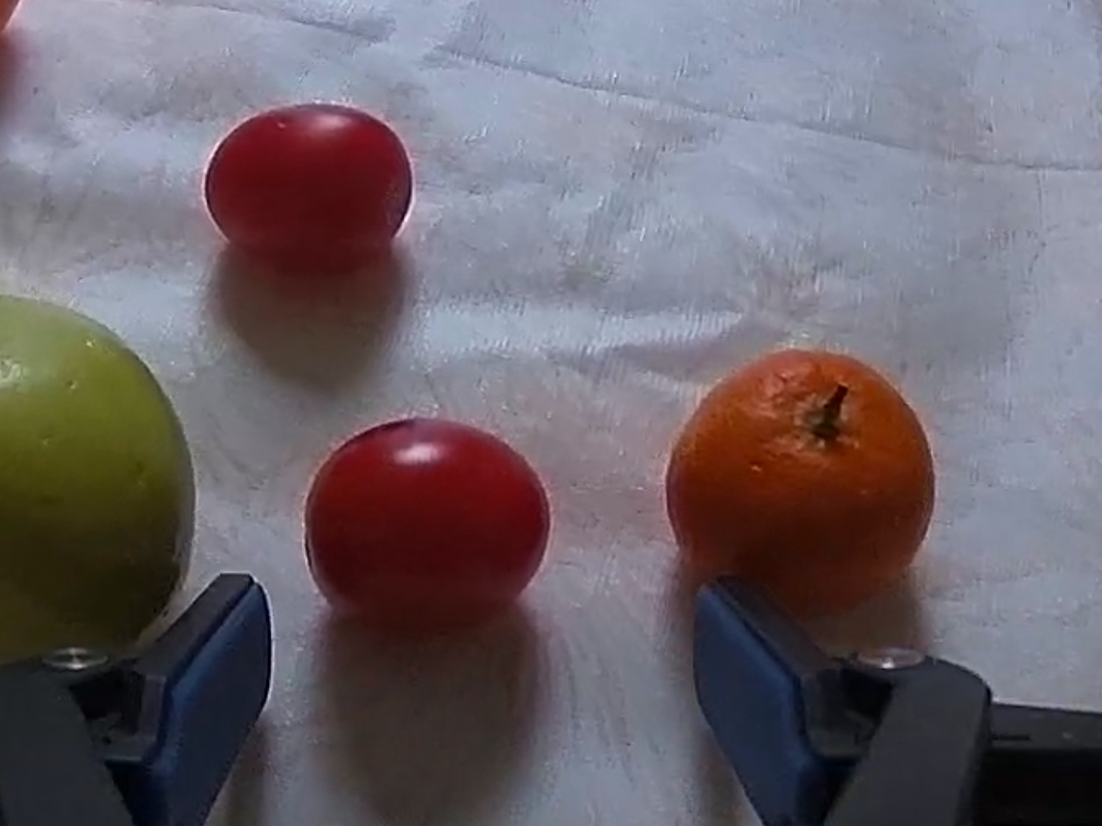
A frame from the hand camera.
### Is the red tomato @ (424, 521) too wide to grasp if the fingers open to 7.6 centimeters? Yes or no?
no

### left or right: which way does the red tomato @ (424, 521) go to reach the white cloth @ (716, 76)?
right

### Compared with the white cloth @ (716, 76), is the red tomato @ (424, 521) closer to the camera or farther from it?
closer

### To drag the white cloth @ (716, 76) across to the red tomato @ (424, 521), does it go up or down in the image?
down

